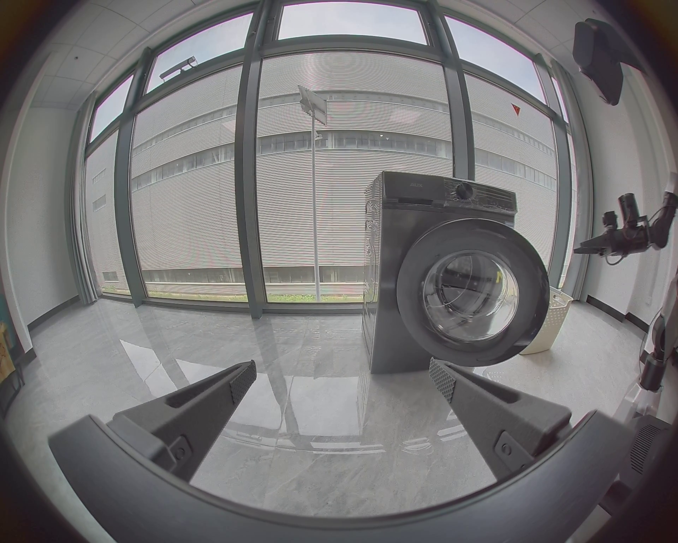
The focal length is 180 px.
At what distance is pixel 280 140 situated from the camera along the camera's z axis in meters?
1.048

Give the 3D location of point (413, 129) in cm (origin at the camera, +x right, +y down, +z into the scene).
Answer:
(52.1, -98.0, 101.5)

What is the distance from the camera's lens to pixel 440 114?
97.0cm

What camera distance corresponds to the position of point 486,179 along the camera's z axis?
1.050 metres

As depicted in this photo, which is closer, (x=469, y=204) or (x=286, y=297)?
(x=469, y=204)

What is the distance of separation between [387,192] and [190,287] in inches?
67.66

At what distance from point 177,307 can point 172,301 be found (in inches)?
3.56

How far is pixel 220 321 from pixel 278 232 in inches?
31.05

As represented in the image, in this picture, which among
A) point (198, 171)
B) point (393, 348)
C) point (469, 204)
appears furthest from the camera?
point (198, 171)

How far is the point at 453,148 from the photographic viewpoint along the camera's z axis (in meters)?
1.037

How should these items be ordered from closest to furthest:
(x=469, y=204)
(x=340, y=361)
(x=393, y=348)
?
(x=469, y=204)
(x=393, y=348)
(x=340, y=361)

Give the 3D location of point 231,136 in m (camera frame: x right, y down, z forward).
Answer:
(-0.753, -0.954, 1.001)

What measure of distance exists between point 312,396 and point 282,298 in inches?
32.74

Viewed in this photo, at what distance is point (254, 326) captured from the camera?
1.156 meters

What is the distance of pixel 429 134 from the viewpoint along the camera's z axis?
3.357ft

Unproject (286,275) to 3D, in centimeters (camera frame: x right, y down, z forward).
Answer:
(-38.1, 3.4, 132.2)

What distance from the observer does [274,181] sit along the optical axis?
1132mm

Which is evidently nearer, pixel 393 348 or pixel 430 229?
pixel 430 229

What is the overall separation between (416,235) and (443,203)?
14.4cm

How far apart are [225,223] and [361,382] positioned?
133.4 cm

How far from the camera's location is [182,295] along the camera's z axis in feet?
4.497

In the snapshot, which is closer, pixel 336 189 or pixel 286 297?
pixel 336 189

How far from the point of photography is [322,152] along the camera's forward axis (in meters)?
1.077
